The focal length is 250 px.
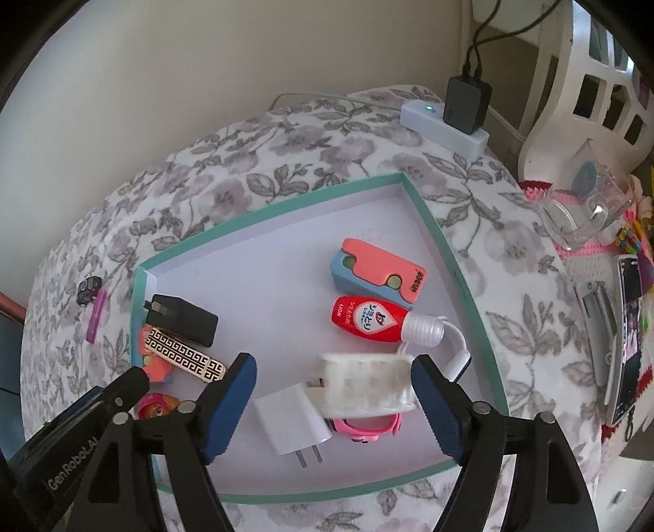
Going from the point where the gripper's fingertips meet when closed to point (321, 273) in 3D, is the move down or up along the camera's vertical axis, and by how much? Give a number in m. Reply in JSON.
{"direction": "up", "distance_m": 0.049}

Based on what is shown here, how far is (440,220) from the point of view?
0.704ft

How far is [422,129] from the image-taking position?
0.853 feet

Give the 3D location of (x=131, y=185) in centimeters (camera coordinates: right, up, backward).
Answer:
(-40.4, 20.8, -35.4)

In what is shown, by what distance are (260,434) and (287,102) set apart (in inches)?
19.04

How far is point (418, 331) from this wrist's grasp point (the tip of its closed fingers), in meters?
0.053

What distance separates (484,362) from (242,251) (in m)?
0.227

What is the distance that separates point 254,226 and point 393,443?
8.54 inches

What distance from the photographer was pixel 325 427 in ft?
0.477

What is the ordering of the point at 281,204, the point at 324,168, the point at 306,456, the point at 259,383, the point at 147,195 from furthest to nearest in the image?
1. the point at 147,195
2. the point at 324,168
3. the point at 281,204
4. the point at 259,383
5. the point at 306,456

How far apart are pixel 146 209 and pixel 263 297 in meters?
0.283

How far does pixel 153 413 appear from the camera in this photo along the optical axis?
0.150 meters

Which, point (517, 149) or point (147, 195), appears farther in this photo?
point (147, 195)

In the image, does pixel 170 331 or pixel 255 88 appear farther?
pixel 255 88

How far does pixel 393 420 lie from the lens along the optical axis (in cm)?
15.0

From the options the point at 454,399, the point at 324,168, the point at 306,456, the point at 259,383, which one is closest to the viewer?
the point at 454,399

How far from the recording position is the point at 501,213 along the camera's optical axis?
20.8cm

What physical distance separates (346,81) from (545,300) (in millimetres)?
448

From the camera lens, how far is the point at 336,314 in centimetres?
17.2

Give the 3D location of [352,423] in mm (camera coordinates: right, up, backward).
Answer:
(15, -94, -158)

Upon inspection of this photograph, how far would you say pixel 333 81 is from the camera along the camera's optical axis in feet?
1.097

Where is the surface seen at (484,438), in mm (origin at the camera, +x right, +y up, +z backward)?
(45, -44, -54)

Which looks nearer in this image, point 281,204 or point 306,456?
point 306,456

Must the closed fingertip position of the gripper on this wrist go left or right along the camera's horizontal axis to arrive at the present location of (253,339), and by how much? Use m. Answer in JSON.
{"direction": "left", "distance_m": 0.065}

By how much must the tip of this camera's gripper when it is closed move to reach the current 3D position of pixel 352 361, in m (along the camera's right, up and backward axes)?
(0.011, -0.006, -0.013)

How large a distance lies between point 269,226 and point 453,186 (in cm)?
19.4

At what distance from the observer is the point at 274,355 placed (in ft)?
0.617
